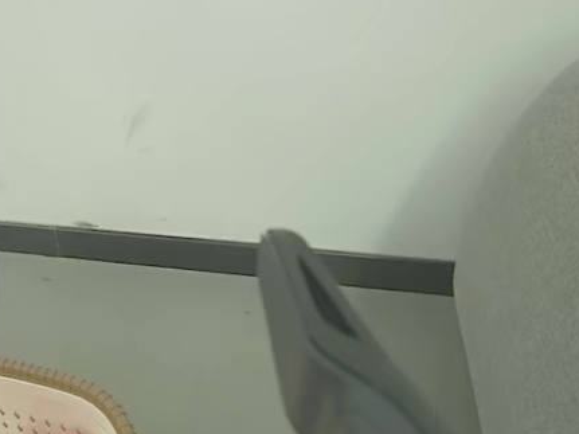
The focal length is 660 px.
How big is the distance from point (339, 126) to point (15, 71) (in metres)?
0.286

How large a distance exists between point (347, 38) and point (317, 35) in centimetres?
2.2

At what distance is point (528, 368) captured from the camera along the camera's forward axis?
0.420m

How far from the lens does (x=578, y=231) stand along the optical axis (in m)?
0.406

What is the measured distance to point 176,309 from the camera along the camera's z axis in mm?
684

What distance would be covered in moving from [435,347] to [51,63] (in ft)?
1.449

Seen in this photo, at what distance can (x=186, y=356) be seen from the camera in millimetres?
642

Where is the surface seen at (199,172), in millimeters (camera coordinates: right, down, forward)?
(-83, -42, 632)

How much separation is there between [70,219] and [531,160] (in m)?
0.431

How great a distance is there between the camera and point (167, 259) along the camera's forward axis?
716mm

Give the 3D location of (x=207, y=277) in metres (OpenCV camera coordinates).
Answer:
(-0.086, 0.065, 0.723)

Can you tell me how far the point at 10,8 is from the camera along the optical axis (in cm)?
51.9

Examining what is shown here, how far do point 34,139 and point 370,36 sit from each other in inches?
12.33

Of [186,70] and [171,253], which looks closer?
[186,70]

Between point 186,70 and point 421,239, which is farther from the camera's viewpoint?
point 421,239

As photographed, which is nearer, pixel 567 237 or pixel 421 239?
pixel 567 237

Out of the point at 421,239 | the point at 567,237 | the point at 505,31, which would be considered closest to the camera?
the point at 567,237

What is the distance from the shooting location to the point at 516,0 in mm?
515

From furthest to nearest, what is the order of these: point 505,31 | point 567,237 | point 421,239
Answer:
point 421,239, point 505,31, point 567,237

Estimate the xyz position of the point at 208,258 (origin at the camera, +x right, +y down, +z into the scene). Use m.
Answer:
(-0.083, 0.044, 0.713)

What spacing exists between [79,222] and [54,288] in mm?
79

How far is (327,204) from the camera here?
65.5 centimetres

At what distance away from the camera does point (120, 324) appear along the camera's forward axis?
26.02 inches
